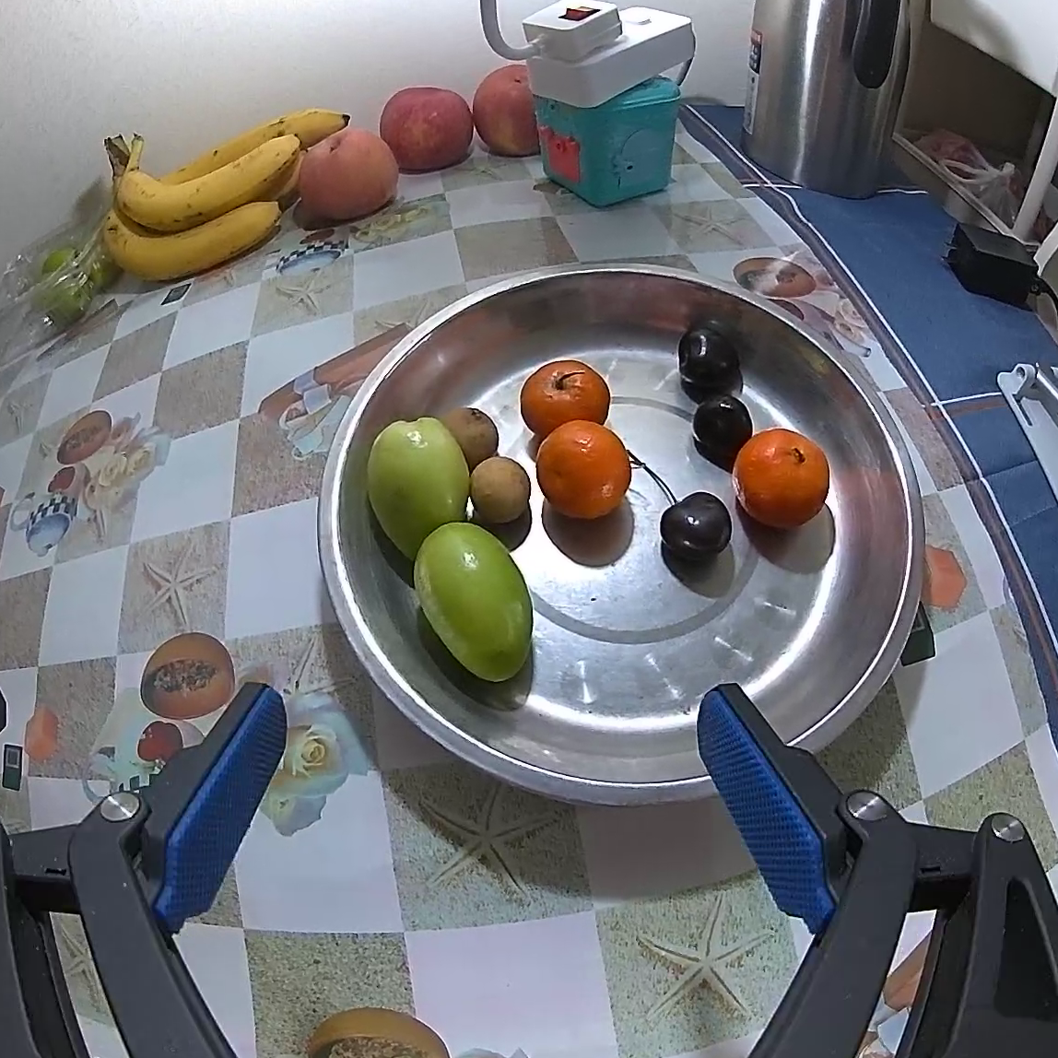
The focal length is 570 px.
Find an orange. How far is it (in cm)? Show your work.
Pixel: (584, 470)
Endpoints: (583, 419), (583, 518)
Apparent span = 518 − 419 = 99 px
Actual span ≈ 3.6 cm
Distance = focal length × actual span / apparent span = 570 × 3.6 / 99 = 20.7 cm
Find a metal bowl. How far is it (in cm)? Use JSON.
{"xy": [805, 616], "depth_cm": 19.3}
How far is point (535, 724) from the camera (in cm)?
18.8
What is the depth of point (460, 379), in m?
0.255
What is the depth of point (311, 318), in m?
0.306
